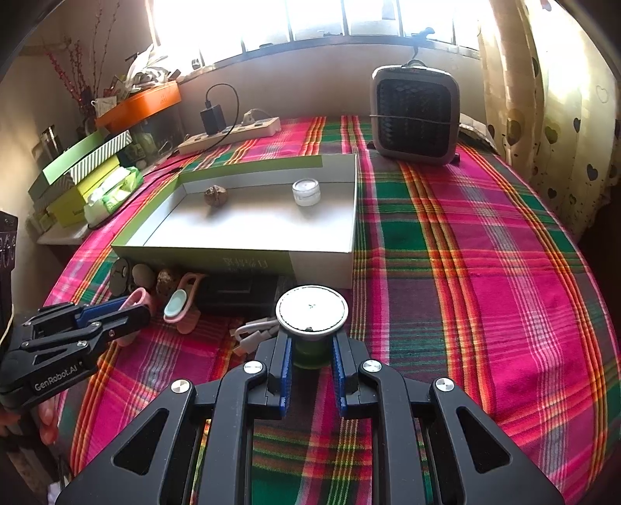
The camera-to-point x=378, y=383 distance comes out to 69 mm.
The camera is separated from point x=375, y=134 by 280 mm.
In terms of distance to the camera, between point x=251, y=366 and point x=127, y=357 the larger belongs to point x=127, y=357.
